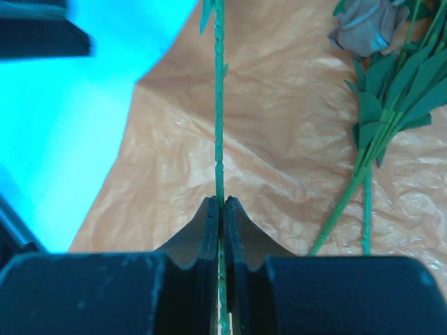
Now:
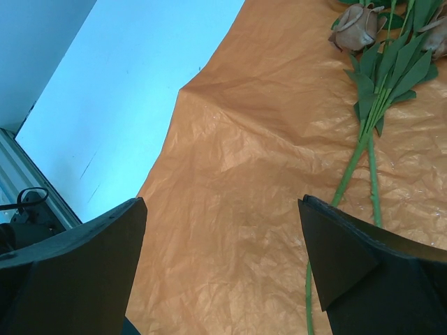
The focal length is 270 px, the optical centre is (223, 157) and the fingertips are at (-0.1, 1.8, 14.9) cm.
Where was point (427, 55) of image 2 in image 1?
out of view
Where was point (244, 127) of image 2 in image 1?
[214, 139]
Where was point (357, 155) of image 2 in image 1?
[350, 191]
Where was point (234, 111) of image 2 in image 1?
[202, 118]
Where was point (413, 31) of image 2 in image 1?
[442, 37]
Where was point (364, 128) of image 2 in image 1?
[363, 159]
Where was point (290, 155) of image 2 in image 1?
[270, 178]
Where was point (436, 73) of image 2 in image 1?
out of view
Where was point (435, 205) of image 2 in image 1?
[434, 257]
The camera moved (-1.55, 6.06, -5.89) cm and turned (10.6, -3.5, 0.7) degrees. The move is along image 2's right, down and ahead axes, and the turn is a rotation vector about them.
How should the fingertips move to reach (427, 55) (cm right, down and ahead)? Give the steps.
In image 1: out of view, so can't triangulate
Estimated depth ≈ 22.2 cm
Right of the camera ≈ 16.8 cm
Down from the camera ≈ -8.2 cm
From the fingertips = (right, down, depth) - fingertips = (16.8, -8.2, 22.2) - (-0.1, 1.8, 14.9) = (16.9, -10.0, 7.3) cm
Would the fingertips close on that exact spot? no
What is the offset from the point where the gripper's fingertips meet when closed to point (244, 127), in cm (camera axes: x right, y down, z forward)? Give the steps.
In image 1: (214, 139)
Lens distortion: small
Corrected for the turn = (214, 139) rotated by (-10.6, 3.5, -0.7) degrees = (231, 189)
Shift in y = 189 - 127 = 62 px
Pixels from centre = 189 - 157 = 32 px
Depth = (focal length * move down - pixels from centre * move ahead) / shift = (270 * 6.06 - 32 * (-5.89)) / 62 = (1636.2 - (-188.48)) / 62 = 1824.68 / 62 = 29.4 cm
Right of the camera = (x - centre x) * depth / focal length = (244 - 223) * 29.4 / 270 = 2.3 cm
Down from the camera = (y - centre y) * depth / focal length = (127 - 157) * 29.4 / 270 = -3.3 cm
From the fingertips = (right, down, depth) - fingertips = (2.3, -3.3, 29.4) - (-0.1, 1.8, 14.9) = (2.4, -5.1, 14.5) cm
Would the fingertips close on that exact spot? no
